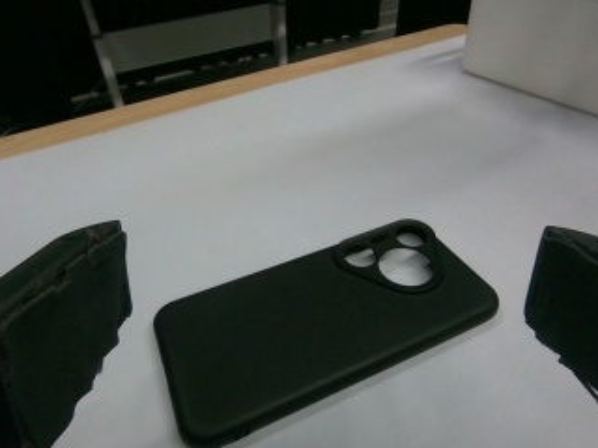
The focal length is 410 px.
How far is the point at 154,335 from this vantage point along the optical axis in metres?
0.204

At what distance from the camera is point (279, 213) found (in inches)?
10.88

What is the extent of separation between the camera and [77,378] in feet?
0.228

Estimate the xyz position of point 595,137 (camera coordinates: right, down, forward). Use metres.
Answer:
(0.250, -0.073, 0.346)

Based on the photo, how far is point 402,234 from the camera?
0.807ft

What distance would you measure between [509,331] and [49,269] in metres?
0.203

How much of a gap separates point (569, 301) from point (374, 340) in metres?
0.115

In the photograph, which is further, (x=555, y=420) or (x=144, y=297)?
(x=144, y=297)

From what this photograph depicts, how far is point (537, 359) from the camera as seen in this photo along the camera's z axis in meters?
0.189

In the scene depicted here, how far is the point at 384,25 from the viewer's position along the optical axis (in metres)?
2.658

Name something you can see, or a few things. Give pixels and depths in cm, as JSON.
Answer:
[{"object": "black case", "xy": [314, 327], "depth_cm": 19.3}]

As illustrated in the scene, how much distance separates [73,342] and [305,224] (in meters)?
0.204

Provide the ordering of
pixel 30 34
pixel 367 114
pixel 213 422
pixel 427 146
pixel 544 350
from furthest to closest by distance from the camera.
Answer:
pixel 30 34 > pixel 367 114 > pixel 427 146 > pixel 544 350 > pixel 213 422

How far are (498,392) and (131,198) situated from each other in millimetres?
257

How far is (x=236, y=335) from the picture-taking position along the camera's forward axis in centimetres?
19.1

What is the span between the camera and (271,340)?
0.188 meters

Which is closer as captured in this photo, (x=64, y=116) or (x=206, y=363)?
(x=206, y=363)

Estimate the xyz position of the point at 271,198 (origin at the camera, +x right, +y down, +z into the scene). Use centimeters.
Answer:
(-1.9, -1.8, 29.0)
